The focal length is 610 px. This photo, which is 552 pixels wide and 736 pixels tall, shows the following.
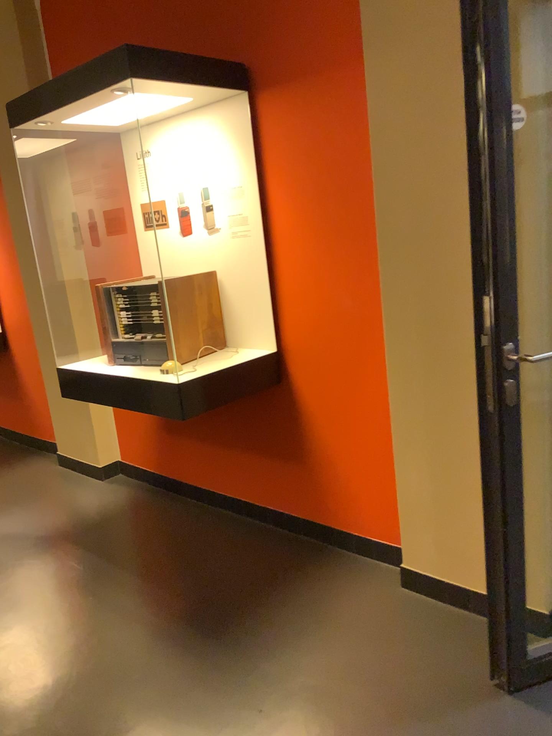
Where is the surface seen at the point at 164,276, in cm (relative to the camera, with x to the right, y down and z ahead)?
(-50, -38, 277)

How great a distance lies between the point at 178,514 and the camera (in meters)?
3.27

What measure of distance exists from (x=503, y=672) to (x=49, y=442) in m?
3.68

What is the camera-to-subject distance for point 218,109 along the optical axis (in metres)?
2.63

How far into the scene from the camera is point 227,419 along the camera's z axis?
3.08 meters

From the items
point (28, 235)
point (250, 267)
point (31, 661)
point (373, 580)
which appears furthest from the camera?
point (28, 235)

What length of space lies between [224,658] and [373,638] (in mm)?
525

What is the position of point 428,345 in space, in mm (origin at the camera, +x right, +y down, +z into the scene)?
(532, -52, 2111)

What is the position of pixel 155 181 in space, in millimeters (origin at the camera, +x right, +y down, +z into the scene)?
(-589, -881, 3008)

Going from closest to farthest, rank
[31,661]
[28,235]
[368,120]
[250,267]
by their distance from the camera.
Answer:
[368,120], [31,661], [250,267], [28,235]

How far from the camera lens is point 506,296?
163cm

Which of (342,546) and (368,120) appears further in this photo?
(342,546)

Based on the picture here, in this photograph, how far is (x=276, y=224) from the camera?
102 inches

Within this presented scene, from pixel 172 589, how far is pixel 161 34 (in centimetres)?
246

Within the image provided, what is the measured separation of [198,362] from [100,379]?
1.48 feet

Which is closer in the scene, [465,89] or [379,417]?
[465,89]

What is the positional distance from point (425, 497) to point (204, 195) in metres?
1.64

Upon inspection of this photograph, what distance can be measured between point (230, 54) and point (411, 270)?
1.26 meters

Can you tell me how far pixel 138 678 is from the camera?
2057 mm

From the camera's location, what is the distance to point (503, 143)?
5.29 ft

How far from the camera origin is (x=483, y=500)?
1.86 metres

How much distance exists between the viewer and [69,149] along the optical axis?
11.7 ft
